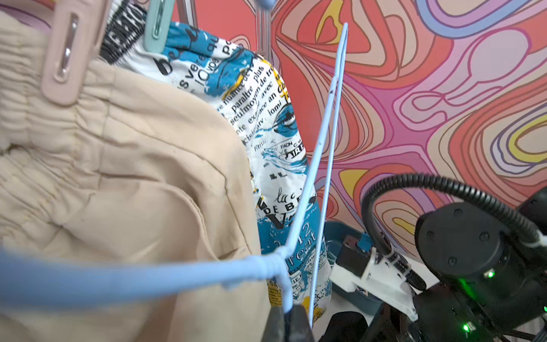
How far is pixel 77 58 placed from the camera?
116 mm

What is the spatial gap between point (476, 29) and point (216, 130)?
58.7 cm

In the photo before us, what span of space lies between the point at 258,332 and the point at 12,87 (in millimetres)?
200

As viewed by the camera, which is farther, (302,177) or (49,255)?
(302,177)

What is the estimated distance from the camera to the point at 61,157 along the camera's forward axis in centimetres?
13.0

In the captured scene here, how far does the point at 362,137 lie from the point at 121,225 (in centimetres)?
66.9

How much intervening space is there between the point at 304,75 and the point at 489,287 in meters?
0.67

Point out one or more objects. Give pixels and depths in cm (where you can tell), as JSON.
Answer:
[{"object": "pink clothespin", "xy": [76, 29], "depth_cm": 11.2}, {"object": "mint clothespin", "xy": [159, 6], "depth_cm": 17.0}, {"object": "bare light-blue wire hanger", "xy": [113, 279]}]

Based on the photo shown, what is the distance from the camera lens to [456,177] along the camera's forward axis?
59.7 cm

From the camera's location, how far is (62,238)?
141 millimetres

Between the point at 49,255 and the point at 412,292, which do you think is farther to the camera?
the point at 412,292

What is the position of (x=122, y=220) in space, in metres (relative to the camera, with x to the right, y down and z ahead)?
(-0.080, 0.025, 0.140)

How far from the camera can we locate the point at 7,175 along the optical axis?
0.13 m

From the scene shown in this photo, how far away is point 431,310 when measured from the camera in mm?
243

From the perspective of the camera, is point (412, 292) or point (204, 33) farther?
point (412, 292)

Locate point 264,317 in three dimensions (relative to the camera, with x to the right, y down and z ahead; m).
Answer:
(-0.007, 0.109, 0.204)

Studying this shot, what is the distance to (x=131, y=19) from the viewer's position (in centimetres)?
17.3

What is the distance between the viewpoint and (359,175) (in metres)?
0.76
